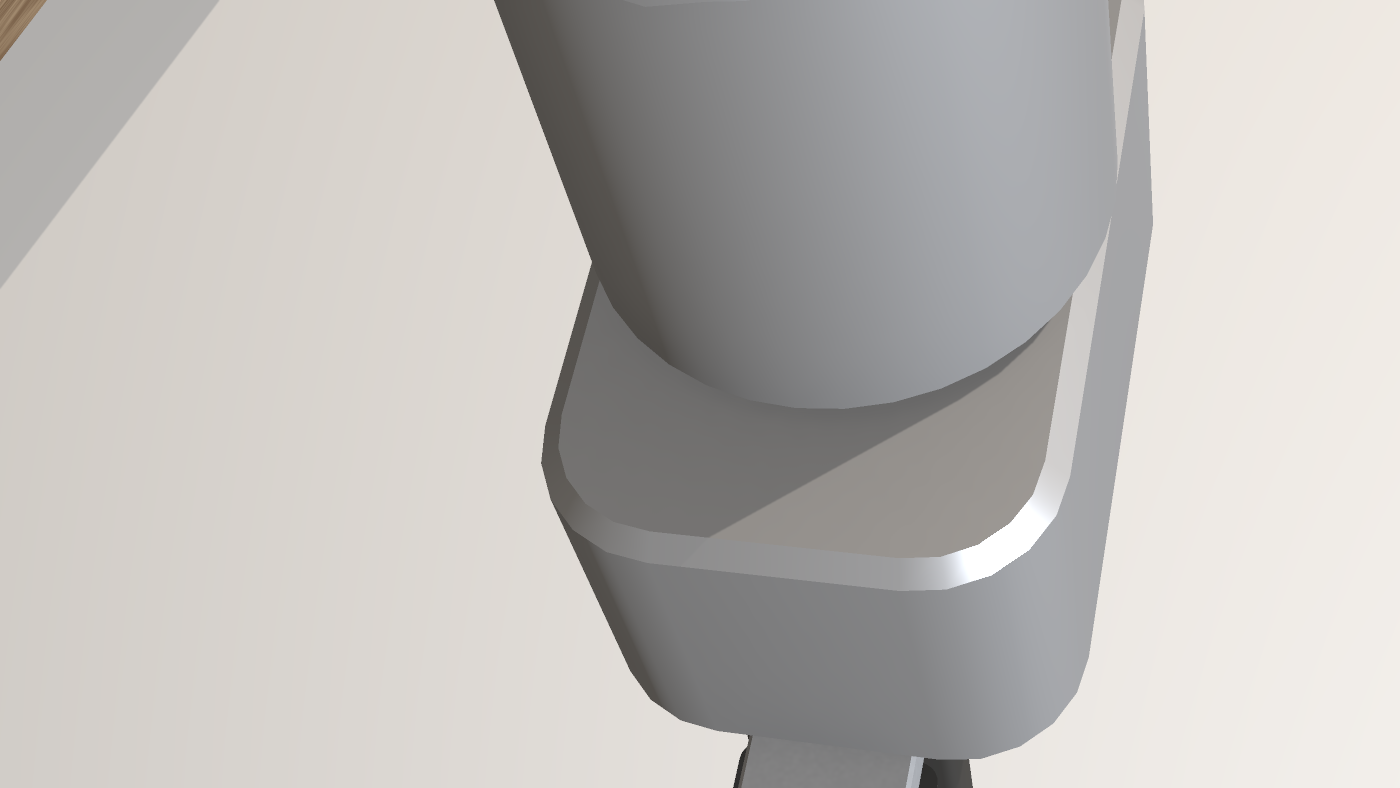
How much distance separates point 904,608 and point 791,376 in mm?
26

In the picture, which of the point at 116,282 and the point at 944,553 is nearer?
the point at 944,553

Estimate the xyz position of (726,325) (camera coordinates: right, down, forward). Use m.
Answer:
(0.003, -0.007, 0.238)

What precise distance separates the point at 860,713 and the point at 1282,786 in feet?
3.932

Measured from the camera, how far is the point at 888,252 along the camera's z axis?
0.225 meters

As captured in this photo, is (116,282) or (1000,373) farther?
(116,282)

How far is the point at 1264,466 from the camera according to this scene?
143.0 centimetres

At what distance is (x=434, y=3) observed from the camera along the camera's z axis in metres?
1.463

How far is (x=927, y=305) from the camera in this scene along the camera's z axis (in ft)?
0.766

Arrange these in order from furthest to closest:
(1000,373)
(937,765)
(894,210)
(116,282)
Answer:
1. (116,282)
2. (937,765)
3. (1000,373)
4. (894,210)

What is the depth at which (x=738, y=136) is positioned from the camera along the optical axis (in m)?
0.210

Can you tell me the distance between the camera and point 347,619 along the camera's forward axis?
55.87 inches

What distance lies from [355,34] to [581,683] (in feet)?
1.346

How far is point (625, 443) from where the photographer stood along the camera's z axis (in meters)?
0.253

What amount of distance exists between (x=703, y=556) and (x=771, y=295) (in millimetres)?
30

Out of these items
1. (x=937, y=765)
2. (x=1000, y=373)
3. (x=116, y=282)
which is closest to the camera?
(x=1000, y=373)

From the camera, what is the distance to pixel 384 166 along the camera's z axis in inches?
57.13

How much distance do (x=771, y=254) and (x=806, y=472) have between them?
31 mm

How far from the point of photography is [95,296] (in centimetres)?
144.2

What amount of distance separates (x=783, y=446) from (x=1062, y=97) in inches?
1.89

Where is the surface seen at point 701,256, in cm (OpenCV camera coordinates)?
(0.0, -1.3, 22.8)

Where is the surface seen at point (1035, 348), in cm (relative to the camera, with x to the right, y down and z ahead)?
(3.4, -0.5, 25.0)
